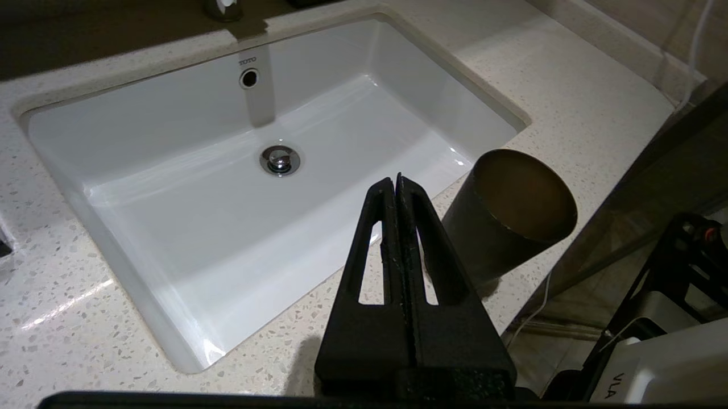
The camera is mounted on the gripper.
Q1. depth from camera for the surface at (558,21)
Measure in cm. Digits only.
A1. 68.0

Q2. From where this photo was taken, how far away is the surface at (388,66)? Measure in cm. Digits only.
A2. 60.4

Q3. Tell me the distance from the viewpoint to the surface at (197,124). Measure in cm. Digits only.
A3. 43.5

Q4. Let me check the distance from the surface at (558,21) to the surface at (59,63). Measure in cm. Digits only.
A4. 75.9

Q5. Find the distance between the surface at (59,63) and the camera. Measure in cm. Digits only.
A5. 35.0

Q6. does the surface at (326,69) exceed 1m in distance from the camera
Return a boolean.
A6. False

